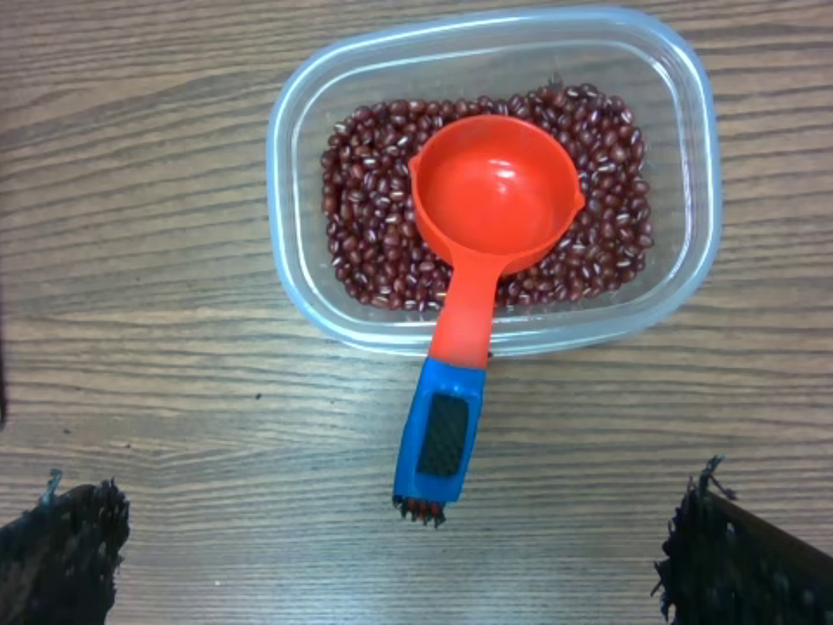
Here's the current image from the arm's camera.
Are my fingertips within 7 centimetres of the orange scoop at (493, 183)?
no
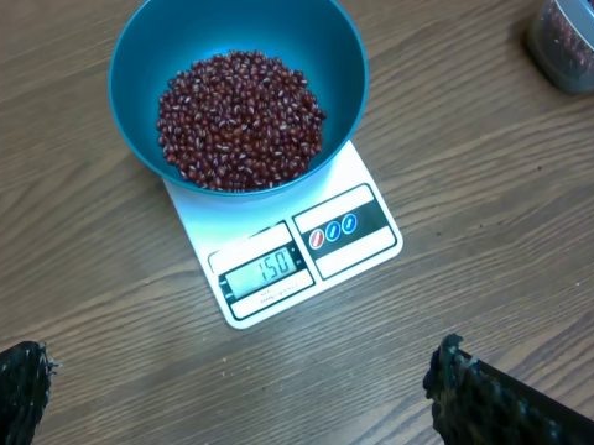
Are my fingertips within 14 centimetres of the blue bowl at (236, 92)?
no
